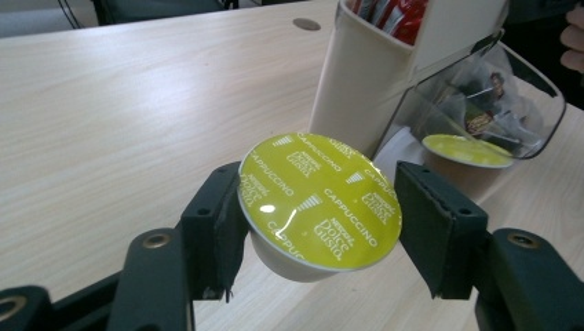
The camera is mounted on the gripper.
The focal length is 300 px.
Question: What's the z-distance of the point at column 75, row 115 from the camera (mm)? Format: JSON
Answer: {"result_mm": 269}

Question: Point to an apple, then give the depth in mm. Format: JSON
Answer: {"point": null, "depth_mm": null}

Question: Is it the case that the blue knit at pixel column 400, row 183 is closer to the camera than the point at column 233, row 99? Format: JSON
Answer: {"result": null}

